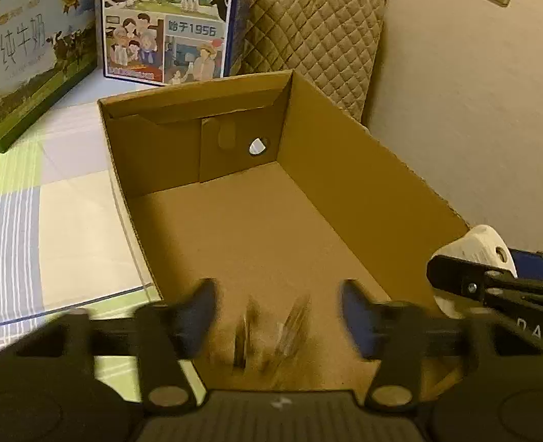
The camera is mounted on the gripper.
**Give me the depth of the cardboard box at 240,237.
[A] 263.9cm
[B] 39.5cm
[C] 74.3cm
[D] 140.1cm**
[B]

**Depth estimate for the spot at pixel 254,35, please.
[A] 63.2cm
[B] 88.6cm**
[A]

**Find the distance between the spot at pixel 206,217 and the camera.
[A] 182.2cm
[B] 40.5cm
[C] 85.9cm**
[B]

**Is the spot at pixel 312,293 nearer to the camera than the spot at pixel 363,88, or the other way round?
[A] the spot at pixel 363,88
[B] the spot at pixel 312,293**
[B]

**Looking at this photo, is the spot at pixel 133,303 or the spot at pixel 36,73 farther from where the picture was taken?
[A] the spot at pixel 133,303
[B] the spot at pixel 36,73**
[B]

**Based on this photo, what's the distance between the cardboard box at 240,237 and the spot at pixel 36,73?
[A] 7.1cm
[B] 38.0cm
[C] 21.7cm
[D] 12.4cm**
[B]

